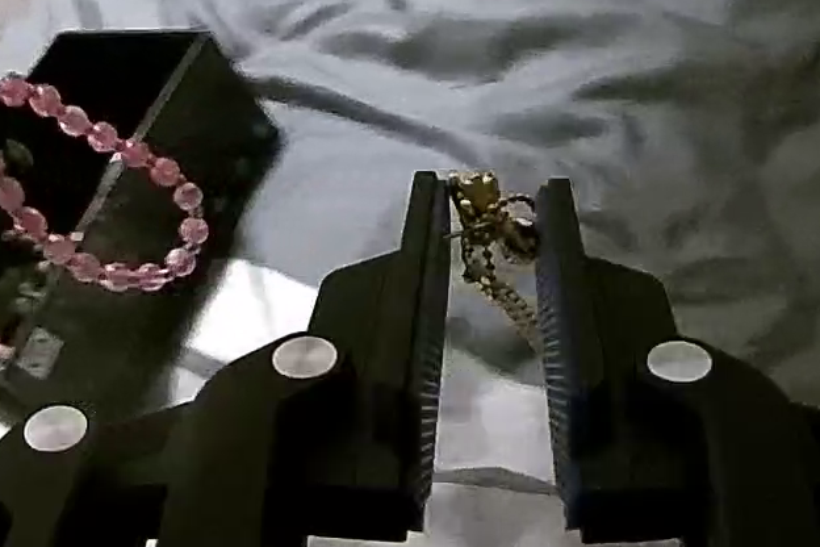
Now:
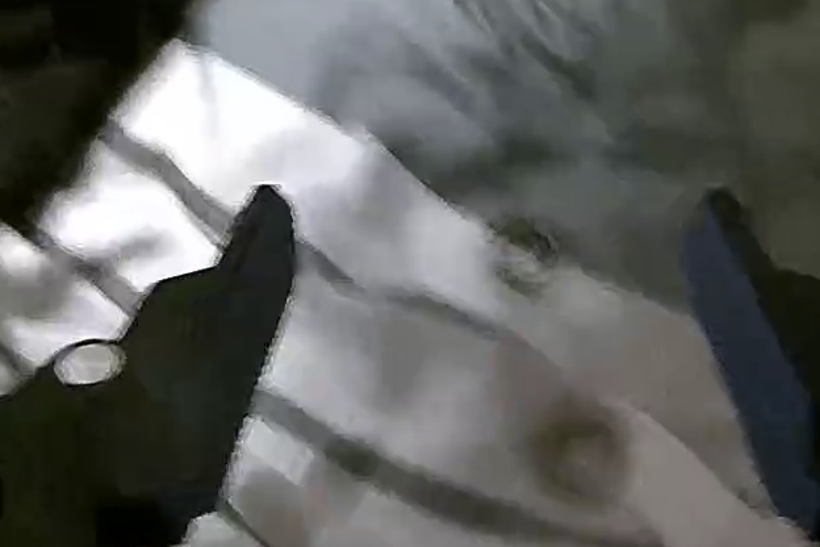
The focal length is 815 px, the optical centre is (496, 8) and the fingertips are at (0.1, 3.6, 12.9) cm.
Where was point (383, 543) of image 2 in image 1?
out of view
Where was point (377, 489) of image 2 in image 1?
out of view
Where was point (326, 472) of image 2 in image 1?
out of view
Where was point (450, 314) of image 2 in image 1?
[525, 483]
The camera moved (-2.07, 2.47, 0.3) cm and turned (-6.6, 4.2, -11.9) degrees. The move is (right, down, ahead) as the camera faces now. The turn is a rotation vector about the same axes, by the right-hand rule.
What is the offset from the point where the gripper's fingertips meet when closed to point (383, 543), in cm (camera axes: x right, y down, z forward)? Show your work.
Same point in image 1: out of view, so can't triangulate
Estimated depth: about 17.0 cm
Right of the camera: about -2.8 cm
Down from the camera: about 13.4 cm
From the fingertips = (right, down, depth) - fingertips = (-2.8, 13.4, 17.0) - (0.1, 3.6, 12.9) = (-2.9, 9.8, 4.1) cm
Between the fingers? no
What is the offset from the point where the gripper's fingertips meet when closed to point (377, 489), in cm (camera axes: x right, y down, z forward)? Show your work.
Same point in image 1: out of view, so can't triangulate
Estimated depth: about 18.5 cm
Right of the camera: about -3.1 cm
Down from the camera: about 12.6 cm
From the fingertips = (right, down, depth) - fingertips = (-3.1, 12.6, 18.5) - (0.1, 3.6, 12.9) = (-3.2, 9.0, 5.6) cm
Between the fingers? no
